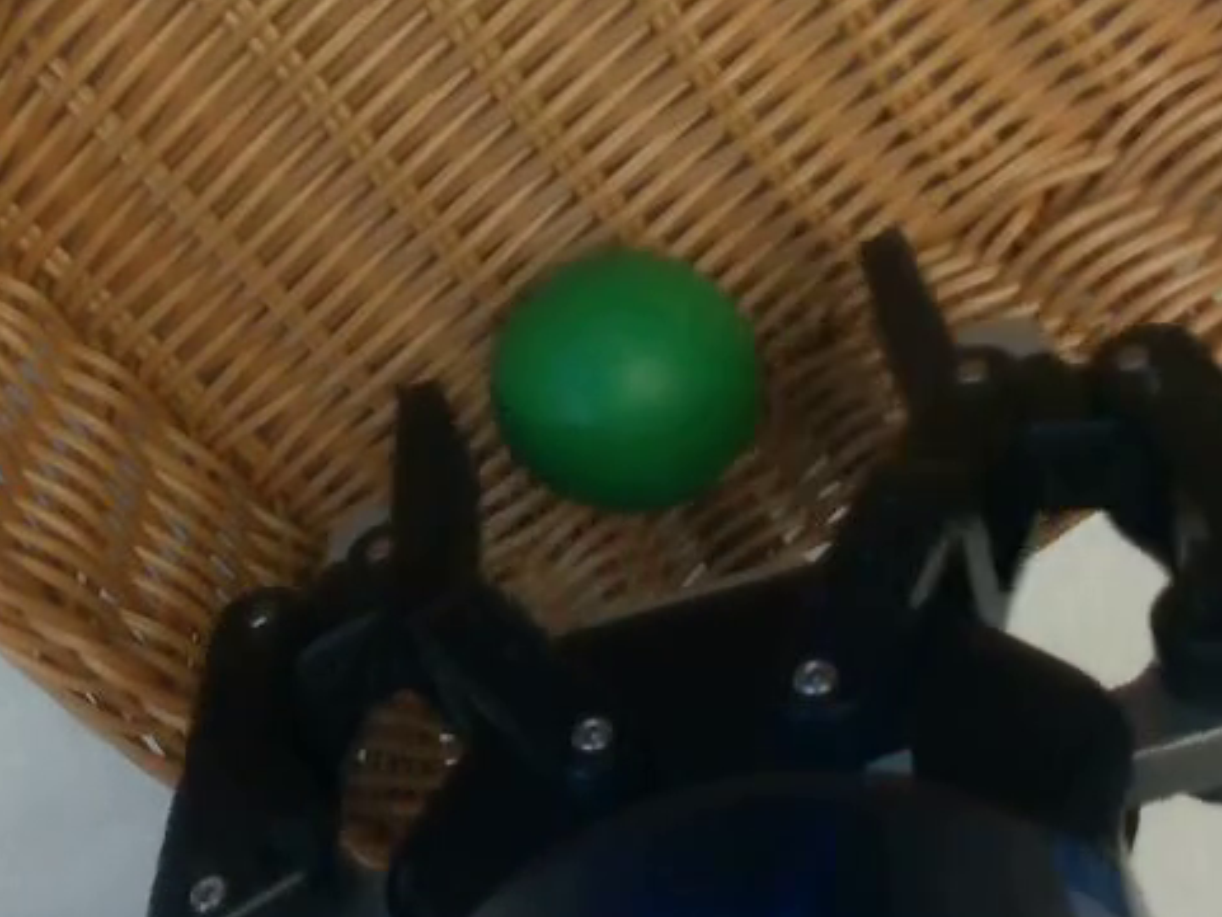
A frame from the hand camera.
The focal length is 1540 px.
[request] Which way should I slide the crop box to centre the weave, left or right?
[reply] Left.
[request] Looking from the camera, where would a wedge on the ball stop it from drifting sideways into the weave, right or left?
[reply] Left.
